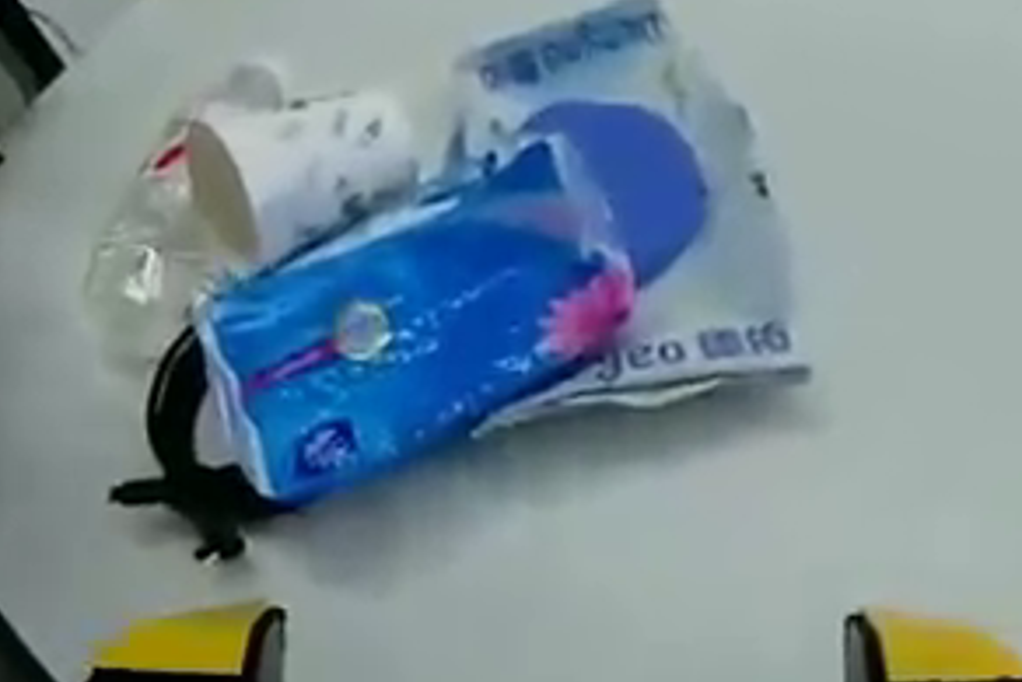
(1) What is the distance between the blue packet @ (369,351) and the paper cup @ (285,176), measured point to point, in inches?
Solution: 3.2 in
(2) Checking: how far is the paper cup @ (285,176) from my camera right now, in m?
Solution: 0.255 m
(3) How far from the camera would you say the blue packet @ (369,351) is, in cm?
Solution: 22.2 cm
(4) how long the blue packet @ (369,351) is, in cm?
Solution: 13.7 cm
